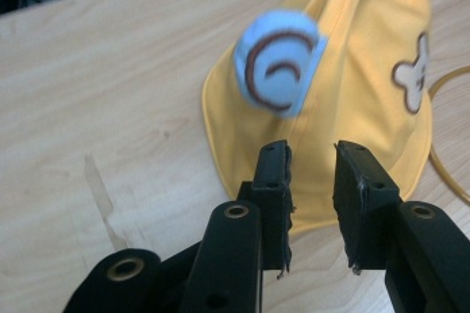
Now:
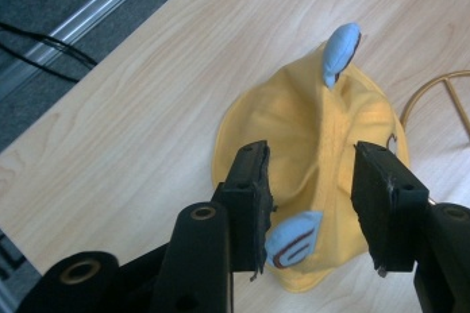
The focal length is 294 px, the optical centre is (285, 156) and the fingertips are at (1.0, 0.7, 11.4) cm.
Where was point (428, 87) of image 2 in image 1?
[462, 72]
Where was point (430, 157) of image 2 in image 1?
[455, 138]
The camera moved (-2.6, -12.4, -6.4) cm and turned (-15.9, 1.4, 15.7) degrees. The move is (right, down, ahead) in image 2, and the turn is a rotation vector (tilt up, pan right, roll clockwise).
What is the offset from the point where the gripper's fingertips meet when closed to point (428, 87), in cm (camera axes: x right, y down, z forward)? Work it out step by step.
In image 1: (462, 72)
Lens distortion: small
Corrected for the turn = (462, 72) rotated by (15.9, -1.4, -15.7) degrees = (434, -77)
Shift in y = -77 - 87 = -164 px
Pixels from centre = -77 - 156 = -233 px
Depth = (focal length × move down - pixels from centre × move ahead) / shift = (294 × (-12.4) - (-233) × (-6.4)) / (-164) = (-3645.6 - 1491.2) / (-164) = -5136.8 / (-164) = 31.3 cm
Right of the camera ≈ 15.4 cm
Down from the camera ≈ -7.5 cm
From the fingertips = (right, down, depth) - fingertips = (15.4, -7.5, 31.3) - (1.0, 0.7, 11.4) = (14.4, -8.2, 19.9) cm
If I closed now, would that point be between the fingertips? no
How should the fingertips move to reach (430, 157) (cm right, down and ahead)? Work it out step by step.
In image 1: (455, 138)
Lens distortion: small
Corrected for the turn = (455, 138) rotated by (15.9, -1.4, -15.7) degrees = (435, 5)
Shift in y = 5 - 157 = -152 px
Pixels from centre = 5 - 156 = -151 px
Depth = (focal length × move down - pixels from centre × move ahead) / shift = (294 × (-12.4) - (-151) × (-6.4)) / (-152) = (-3645.6 - 966.4) / (-152) = -4612 / (-152) = 30.3 cm
Right of the camera = (x - centre x) × depth / focal length = (430 - 285) × 30.3 / 294 = 14.9 cm
Down from the camera = (y - centre y) × depth / focal length = (157 - 156) × 30.3 / 294 = 0.1 cm
From the fingertips = (right, down, depth) - fingertips = (14.9, 0.1, 30.3) - (1.0, 0.7, 11.4) = (13.9, -0.6, 18.9) cm
If I closed now, would that point be between the fingertips? no
